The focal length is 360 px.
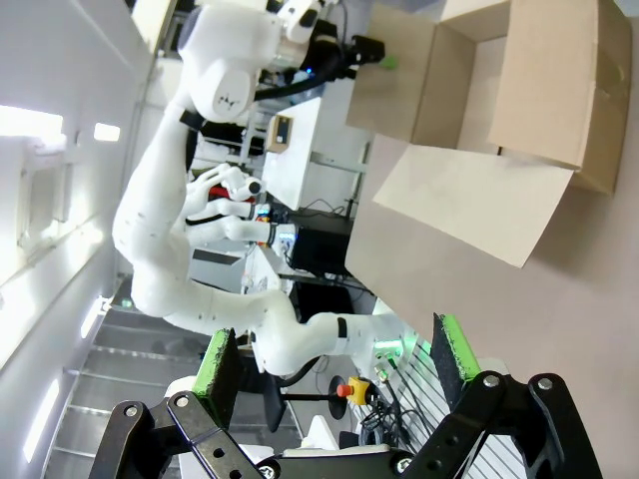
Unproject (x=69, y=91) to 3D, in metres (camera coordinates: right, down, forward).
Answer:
(-2.263, -1.408, 2.509)

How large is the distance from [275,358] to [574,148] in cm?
70.7

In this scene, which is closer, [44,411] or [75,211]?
[44,411]

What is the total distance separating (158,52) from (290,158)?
3843 millimetres

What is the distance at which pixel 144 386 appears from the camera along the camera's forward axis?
3527mm

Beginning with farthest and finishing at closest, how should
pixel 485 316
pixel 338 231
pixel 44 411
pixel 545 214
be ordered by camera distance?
pixel 44 411 > pixel 338 231 > pixel 485 316 > pixel 545 214

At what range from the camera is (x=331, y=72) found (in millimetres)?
522

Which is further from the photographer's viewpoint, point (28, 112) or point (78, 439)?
point (78, 439)

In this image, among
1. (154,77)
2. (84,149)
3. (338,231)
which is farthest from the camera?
(154,77)

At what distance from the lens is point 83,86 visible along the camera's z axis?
2.731 m

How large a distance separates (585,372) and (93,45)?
13.288 ft

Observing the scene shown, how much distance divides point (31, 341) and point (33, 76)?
2200 millimetres

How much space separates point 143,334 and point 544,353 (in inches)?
186.91

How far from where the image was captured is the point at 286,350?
0.788 m

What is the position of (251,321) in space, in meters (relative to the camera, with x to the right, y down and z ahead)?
(-0.159, 0.172, 0.814)

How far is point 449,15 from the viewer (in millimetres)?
518

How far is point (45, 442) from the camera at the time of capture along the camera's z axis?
2.348 metres

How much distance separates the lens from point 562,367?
376 mm

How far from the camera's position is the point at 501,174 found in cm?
40.1

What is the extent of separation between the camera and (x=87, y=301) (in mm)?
3695

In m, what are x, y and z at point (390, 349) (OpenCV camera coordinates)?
(0.183, 0.265, 0.902)

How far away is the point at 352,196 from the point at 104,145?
297.5cm

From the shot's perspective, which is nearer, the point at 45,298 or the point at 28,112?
the point at 28,112
